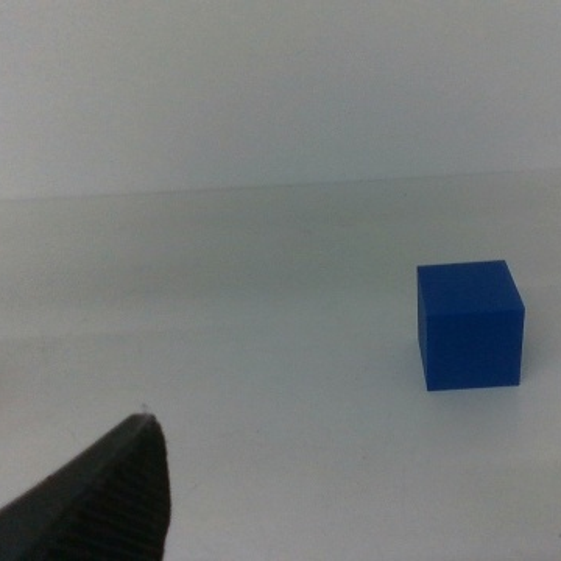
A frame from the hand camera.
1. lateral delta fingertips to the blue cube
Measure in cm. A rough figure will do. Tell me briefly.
Maybe 6 cm right.
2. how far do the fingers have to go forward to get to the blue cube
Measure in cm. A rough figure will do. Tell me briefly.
Looks like 23 cm.
